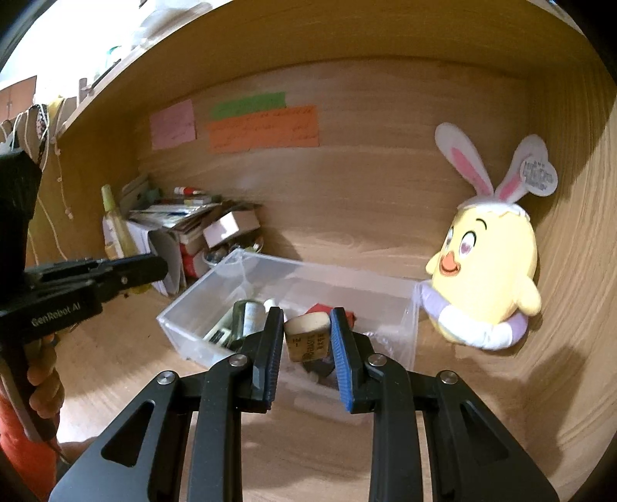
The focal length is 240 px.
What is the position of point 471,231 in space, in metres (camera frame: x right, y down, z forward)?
(0.180, -0.028, 0.209)

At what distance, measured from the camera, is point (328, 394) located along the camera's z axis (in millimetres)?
156

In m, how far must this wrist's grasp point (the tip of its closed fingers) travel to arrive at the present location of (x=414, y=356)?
0.112

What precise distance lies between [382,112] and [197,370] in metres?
0.417

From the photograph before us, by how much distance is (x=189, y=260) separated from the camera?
0.391 meters

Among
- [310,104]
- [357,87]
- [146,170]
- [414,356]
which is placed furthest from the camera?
[146,170]

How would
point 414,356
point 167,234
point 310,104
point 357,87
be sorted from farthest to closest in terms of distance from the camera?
point 167,234 → point 310,104 → point 357,87 → point 414,356

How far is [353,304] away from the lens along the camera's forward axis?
310 mm

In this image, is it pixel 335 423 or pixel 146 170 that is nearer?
pixel 335 423

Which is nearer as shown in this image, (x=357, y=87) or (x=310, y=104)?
(x=357, y=87)

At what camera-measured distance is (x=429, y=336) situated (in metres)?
0.273

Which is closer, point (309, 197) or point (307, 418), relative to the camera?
point (307, 418)

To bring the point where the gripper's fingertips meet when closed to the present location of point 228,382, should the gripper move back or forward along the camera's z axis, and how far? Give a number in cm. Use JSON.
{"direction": "back", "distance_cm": 6.5}

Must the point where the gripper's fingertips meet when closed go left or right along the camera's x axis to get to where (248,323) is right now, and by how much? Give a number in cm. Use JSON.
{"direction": "left", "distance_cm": 6.3}

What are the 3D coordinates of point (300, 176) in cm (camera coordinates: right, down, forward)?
(-0.5, -12.7, 36.2)

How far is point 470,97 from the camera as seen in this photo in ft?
0.680

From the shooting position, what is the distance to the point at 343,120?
0.971ft

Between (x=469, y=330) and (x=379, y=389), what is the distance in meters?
0.182

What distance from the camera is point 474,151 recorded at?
219 mm

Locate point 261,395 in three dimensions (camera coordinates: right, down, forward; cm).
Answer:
(-1.3, 4.3, 6.5)

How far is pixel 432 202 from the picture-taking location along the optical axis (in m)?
0.308

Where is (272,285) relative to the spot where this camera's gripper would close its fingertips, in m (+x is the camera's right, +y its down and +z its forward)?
(-0.048, 0.006, 0.224)

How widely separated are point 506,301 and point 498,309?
0.040ft

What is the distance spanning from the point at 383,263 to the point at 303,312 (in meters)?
0.159

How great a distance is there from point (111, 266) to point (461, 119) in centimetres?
40.7

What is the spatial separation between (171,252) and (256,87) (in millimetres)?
310

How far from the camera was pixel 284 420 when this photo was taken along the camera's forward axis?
199 millimetres
